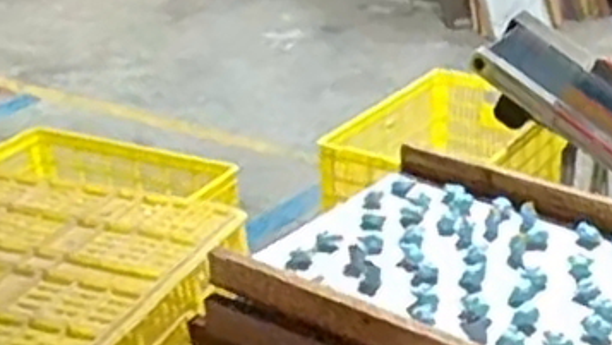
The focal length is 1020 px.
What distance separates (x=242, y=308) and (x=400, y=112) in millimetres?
1756

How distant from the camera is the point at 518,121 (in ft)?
7.92

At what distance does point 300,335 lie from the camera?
3.569 feet

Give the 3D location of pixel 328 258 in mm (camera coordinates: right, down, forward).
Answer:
(27, 101, 1193)

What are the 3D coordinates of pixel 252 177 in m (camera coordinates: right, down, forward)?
(-0.140, 0.016, 2.784)

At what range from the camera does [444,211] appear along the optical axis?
4.173 ft

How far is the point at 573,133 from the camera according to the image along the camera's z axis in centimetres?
223.6

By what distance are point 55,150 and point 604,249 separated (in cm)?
151.3

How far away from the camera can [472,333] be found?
3.369 ft

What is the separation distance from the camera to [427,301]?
1.09 m

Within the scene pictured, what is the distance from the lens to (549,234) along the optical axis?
120.3cm

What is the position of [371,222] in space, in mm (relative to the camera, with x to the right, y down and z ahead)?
(81, 62, 1252)

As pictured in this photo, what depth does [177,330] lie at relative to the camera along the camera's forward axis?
1269mm

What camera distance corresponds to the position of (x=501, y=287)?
110.7 centimetres
